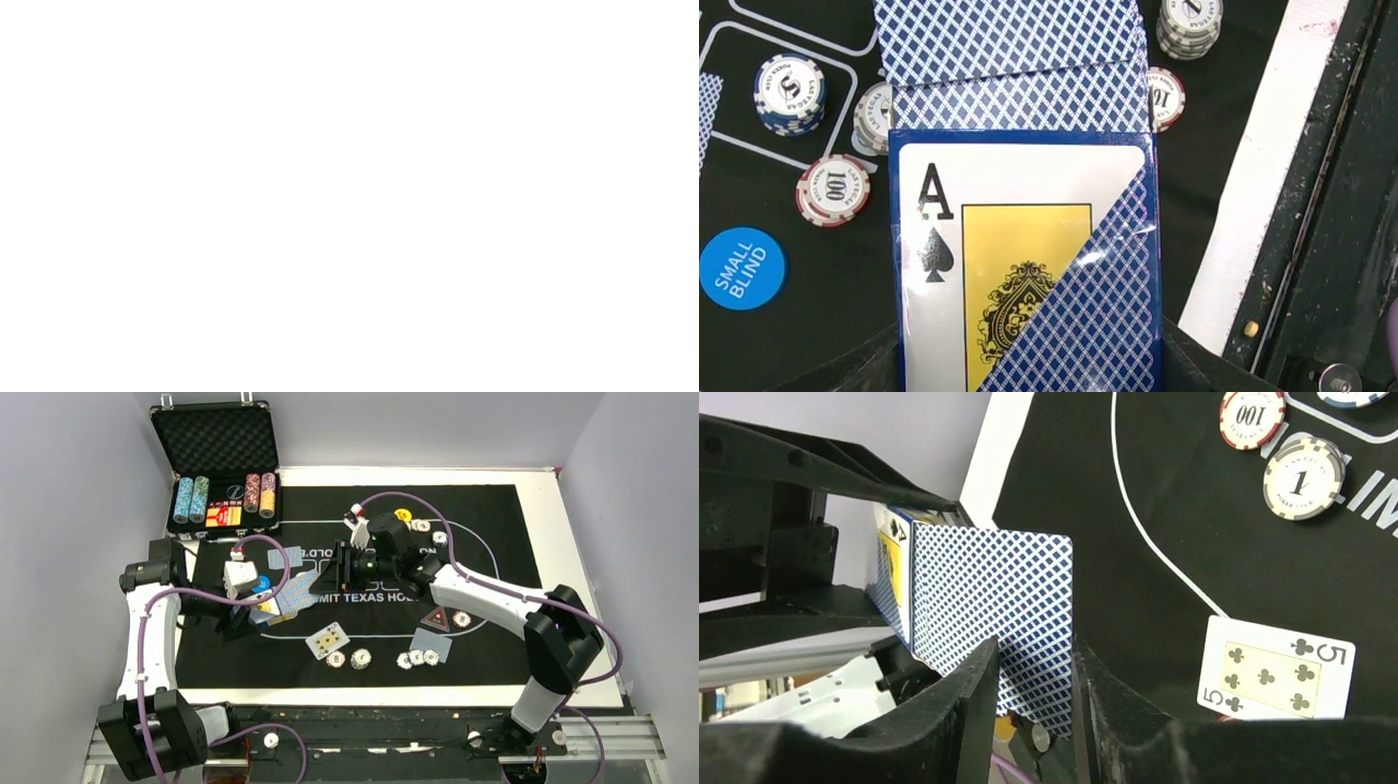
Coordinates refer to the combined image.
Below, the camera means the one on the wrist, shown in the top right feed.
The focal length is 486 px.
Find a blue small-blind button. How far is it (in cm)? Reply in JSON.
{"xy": [741, 268], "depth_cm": 29.1}
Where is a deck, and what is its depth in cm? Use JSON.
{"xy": [1032, 322], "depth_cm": 11.5}
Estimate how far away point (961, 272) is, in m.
0.11
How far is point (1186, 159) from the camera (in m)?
0.32
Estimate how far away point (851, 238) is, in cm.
30.1
